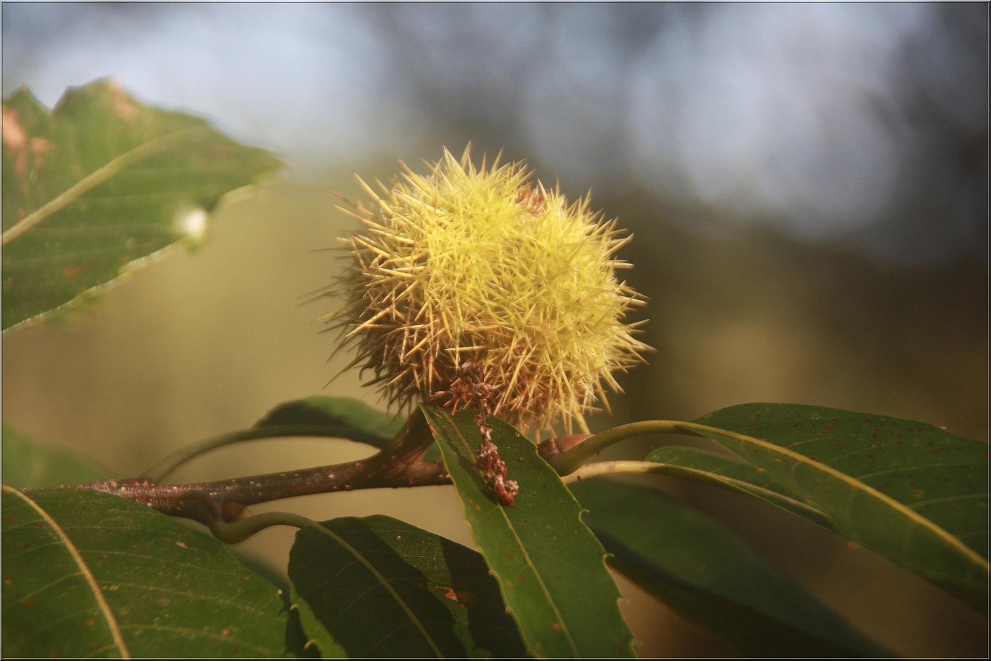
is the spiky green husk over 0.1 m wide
no
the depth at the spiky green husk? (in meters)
0.111
